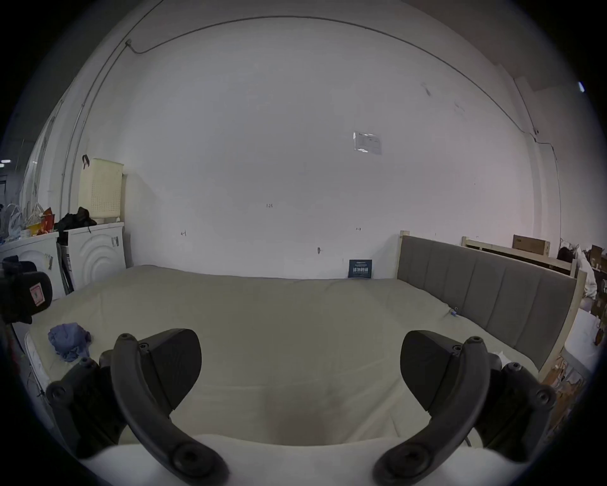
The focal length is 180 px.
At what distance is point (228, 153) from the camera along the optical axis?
1045 mm

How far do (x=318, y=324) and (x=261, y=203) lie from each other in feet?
2.65

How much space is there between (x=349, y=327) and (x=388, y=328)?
0.472 feet

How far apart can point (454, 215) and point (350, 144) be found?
112.7 centimetres

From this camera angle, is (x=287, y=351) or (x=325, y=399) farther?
(x=287, y=351)

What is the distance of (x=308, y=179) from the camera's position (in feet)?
3.64

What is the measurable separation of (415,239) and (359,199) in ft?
1.47

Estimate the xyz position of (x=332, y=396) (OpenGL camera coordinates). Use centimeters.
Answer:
(6.4, -34.5, -30.5)

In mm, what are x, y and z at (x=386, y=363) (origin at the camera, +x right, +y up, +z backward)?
(230, -333, -395)

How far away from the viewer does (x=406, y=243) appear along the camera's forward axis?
1.05 metres

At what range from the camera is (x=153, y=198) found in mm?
1035

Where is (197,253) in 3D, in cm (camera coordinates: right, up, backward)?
(-74.5, -7.2, -111.6)

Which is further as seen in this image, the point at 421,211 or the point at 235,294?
the point at 421,211

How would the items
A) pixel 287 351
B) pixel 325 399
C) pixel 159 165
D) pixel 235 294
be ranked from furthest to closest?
pixel 159 165 > pixel 235 294 > pixel 287 351 > pixel 325 399

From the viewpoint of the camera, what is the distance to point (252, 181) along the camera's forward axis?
108.4 cm

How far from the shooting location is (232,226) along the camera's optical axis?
111.2 centimetres

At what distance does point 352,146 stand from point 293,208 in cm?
59.7

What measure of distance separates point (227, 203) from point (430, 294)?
131.8 cm

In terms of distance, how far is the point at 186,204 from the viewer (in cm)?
106.8

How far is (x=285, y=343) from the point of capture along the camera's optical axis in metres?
0.50

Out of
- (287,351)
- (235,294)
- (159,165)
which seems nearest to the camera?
(287,351)

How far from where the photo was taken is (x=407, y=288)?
88.5cm

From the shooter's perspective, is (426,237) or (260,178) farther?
(426,237)
